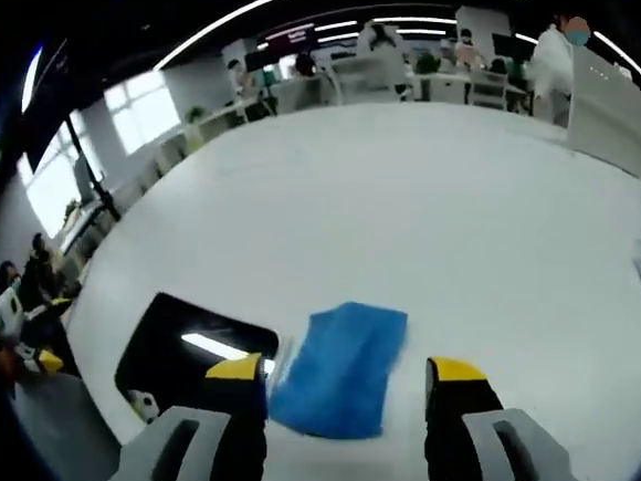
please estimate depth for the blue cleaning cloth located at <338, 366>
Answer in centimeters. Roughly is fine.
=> around 14 cm
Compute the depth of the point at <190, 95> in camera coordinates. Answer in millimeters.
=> around 4083 mm
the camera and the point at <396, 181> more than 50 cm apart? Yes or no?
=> no
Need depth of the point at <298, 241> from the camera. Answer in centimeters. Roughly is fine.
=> around 28 cm
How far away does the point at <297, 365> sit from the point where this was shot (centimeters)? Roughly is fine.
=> around 16 cm
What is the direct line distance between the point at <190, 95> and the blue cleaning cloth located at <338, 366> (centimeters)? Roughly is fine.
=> around 614 cm
